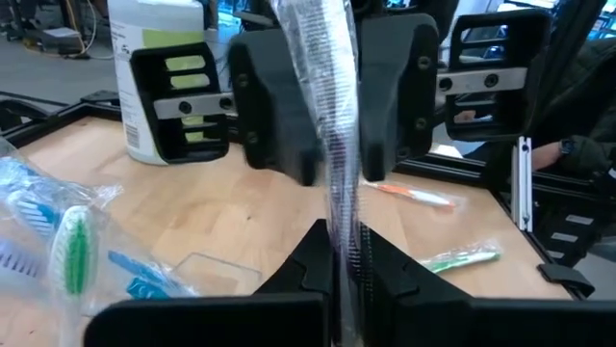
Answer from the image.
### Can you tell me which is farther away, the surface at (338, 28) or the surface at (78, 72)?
the surface at (78, 72)

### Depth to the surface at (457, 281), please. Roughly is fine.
0.34 m

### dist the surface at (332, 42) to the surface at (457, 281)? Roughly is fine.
0.34 m

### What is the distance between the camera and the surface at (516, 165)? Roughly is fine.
0.50 m

